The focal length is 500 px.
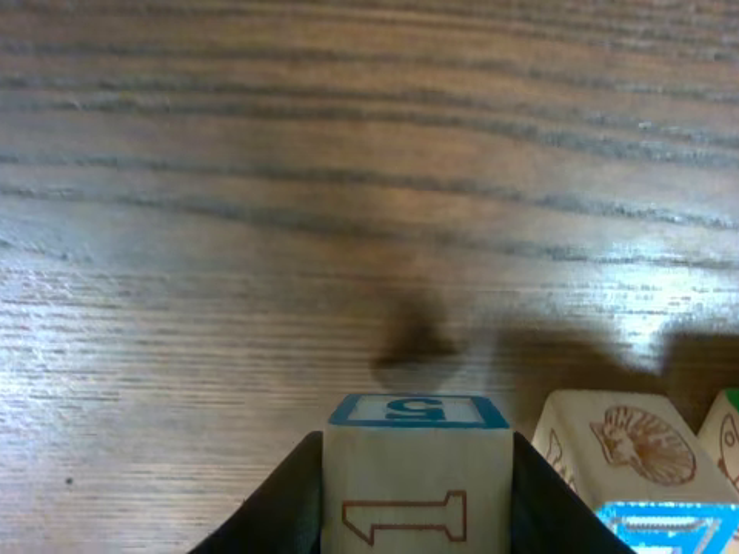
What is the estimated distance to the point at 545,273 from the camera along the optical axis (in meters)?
0.098

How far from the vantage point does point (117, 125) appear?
3.43 inches

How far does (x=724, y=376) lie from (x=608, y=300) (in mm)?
38

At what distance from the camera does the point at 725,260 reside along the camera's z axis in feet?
0.312

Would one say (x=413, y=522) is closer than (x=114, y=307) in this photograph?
Yes

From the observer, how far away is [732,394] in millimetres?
108

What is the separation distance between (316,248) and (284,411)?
4.2cm

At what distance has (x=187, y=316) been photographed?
4.09 inches

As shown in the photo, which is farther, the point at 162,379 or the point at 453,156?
the point at 162,379

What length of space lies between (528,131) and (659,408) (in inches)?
2.72

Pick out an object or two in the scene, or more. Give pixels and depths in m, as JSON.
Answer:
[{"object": "pale wooden block", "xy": [417, 493], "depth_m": 0.079}, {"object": "shell-printed block", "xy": [636, 439], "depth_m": 0.098}]

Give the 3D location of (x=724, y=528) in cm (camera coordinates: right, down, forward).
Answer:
(6.6, 4.7, 8.7)

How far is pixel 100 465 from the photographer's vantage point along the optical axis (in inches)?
4.87

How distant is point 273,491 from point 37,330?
6.7 centimetres

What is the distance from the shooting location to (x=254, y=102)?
84 mm

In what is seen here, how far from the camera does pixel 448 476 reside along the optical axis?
0.258 ft

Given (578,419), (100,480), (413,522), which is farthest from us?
(100,480)

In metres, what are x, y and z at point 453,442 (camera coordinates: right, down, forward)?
(0.013, 0.026, 0.079)
